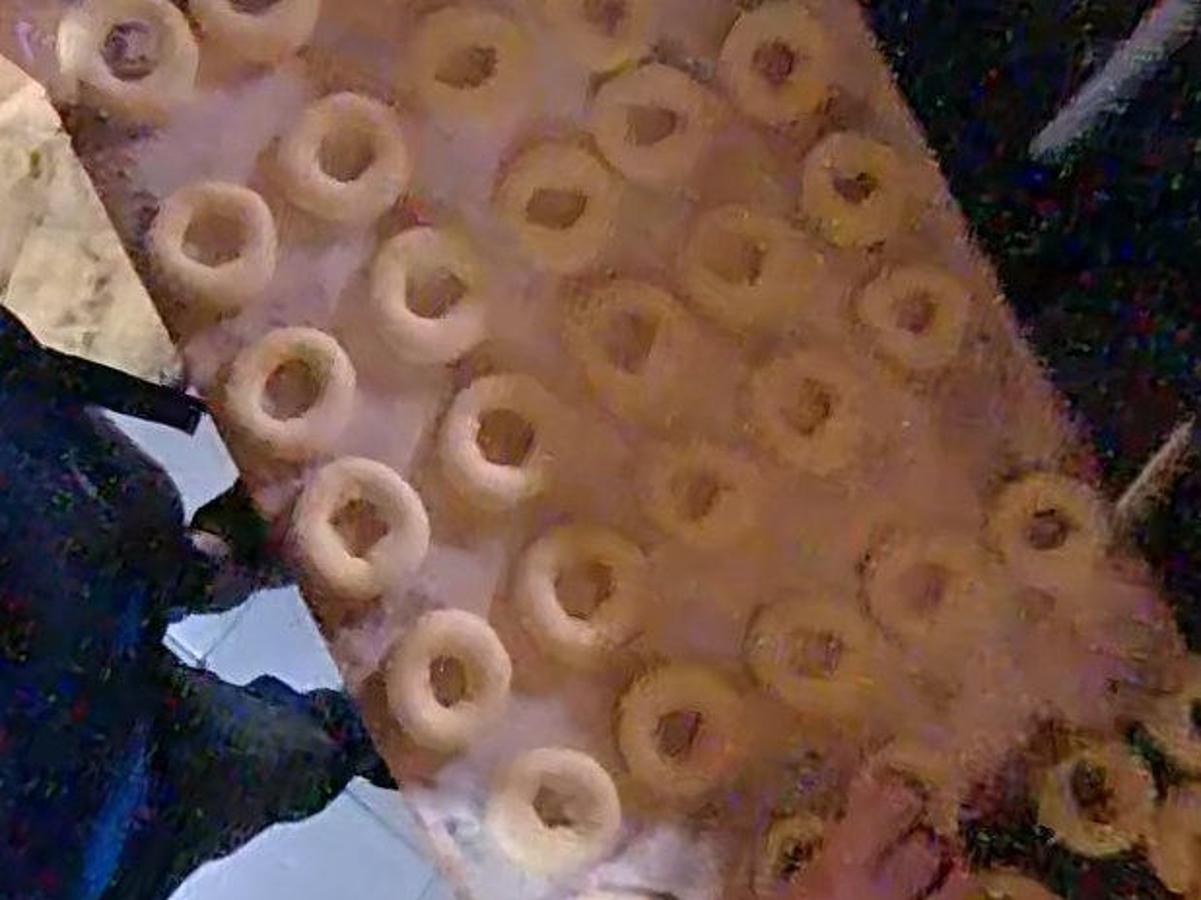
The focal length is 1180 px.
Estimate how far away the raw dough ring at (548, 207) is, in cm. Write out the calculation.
Edge pixels: (556, 140), (556, 275)
Real size ≈ 7.3 cm
Size in pixels = 275 - 140 = 135 px
Depth = focal length × real size / size in pixels = 1180 × 7.3 / 135 = 63.8 cm
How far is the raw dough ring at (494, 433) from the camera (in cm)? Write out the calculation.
Edge pixels: (494, 373), (494, 511)
Real size ≈ 7.2 cm
Size in pixels = 511 - 373 = 138 px
Depth = focal length × real size / size in pixels = 1180 × 7.2 / 138 = 61.6 cm
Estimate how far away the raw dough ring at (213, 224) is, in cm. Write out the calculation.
Edge pixels: (146, 246), (278, 246)
Real size ≈ 6.8 cm
Size in pixels = 278 - 146 = 132 px
Depth = focal length × real size / size in pixels = 1180 × 6.8 / 132 = 60.8 cm
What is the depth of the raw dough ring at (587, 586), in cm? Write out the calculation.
Edge pixels: (514, 588), (644, 588)
Real size ≈ 6.8 cm
Size in pixels = 644 - 514 = 130 px
Depth = focal length × real size / size in pixels = 1180 × 6.8 / 130 = 61.7 cm
